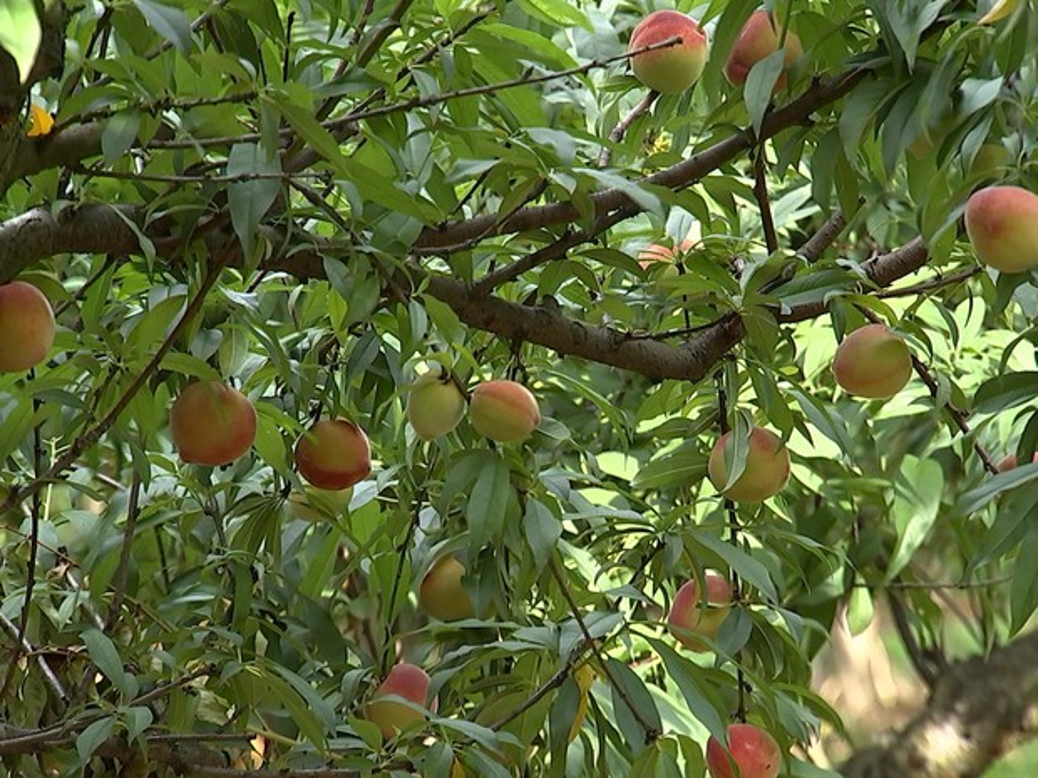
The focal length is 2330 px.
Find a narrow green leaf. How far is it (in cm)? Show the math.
Position in the image: (251, 191)
Endpoints: (246, 256), (255, 144)
Apparent size = sqrt((255 - 246)**2 + (256 - 144)**2) = 112 px
Actual size ~ 7.1 cm
Distance = focal length * actual size / apparent size = 2330 * 7.1 / 112 = 147.7 cm
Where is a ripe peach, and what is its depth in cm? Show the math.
Position in the image: (211, 424)
Endpoints: (169, 420), (255, 425)
Apparent size = sqrt((255 - 169)**2 + (425 - 420)**2) = 86 px
Actual size ~ 6.2 cm
Distance = focal length * actual size / apparent size = 2330 * 6.2 / 86 = 168.0 cm
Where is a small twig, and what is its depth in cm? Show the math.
Position in the image: (598, 653)
Endpoints: (548, 561), (652, 742)
Apparent size = sqrt((652 - 548)**2 + (742 - 561)**2) = 209 px
Actual size ~ 15.5 cm
Distance = focal length * actual size / apparent size = 2330 * 15.5 / 209 = 172.8 cm
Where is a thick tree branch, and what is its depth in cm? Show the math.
Position in the image: (660, 178)
Endpoints: (416, 248), (864, 71)
Apparent size = sqrt((864 - 416)**2 + (248 - 71)**2) = 482 px
Actual size ~ 34.6 cm
Distance = focal length * actual size / apparent size = 2330 * 34.6 / 482 = 167.3 cm
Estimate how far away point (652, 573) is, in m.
1.928
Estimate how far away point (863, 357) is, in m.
1.759
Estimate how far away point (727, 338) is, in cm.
177.4
